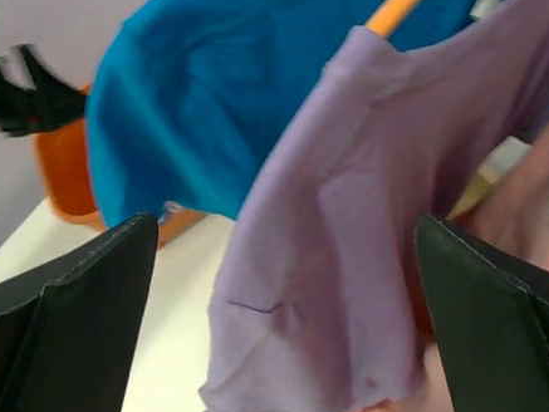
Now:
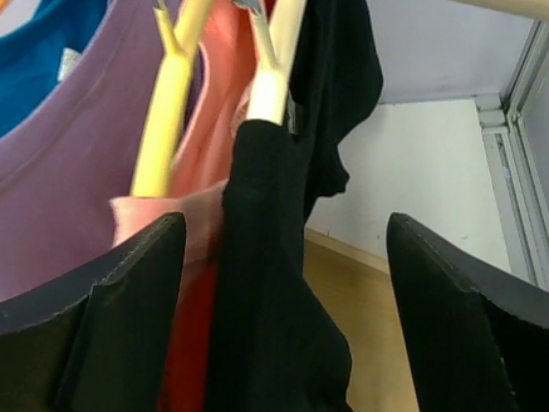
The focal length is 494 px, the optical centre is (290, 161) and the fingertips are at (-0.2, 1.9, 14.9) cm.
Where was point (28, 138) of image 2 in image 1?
[445, 56]
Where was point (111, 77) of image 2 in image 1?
[517, 28]
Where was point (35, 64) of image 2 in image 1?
out of view
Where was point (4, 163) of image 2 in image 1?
[427, 68]
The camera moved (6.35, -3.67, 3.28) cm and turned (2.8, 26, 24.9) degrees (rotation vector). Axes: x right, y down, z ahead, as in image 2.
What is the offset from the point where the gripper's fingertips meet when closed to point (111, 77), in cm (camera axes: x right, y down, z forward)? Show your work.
Match in image 1: (517, 28)
Lens distortion: small
With the camera's turn undone = (517, 28) rotated by (-2.8, -26, -24.9) degrees = (220, 31)
Shift in x = 220 - 111 = 109 px
Pixels from centre = 220 - 290 = -70 px
Depth = (focal length * move right - pixels from centre * move ahead) / shift = (494 * 6.35 - (-70) * 3.28) / 109 = (3136.9 - (-229.6)) / 109 = 3366.5 / 109 = 30.9 cm
Right of the camera = (x - centre x) * depth / focal length = (111 - 290) * 30.9 / 494 = -11.2 cm
Down from the camera = (y - centre y) * depth / focal length = (77 - 161) * 30.9 / 494 = -5.3 cm
From the fingertips = (right, down, depth) - fingertips = (-11.2, -5.3, 30.9) - (-0.2, 1.9, 14.9) = (-11.0, -7.2, 16.0) cm
Between the fingers? no
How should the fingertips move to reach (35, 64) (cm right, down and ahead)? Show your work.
Match in image 1: out of view, so can't triangulate
Depth by eye ~ 32.3 cm
Right of the camera = (x - centre x) * depth / focal length = (35 - 290) * 32.3 / 494 = -16.7 cm
Down from the camera = (y - centre y) * depth / focal length = (64 - 161) * 32.3 / 494 = -6.3 cm
From the fingertips = (right, down, depth) - fingertips = (-16.7, -6.3, 32.3) - (-0.2, 1.9, 14.9) = (-16.5, -8.2, 17.4) cm
Between the fingers? no
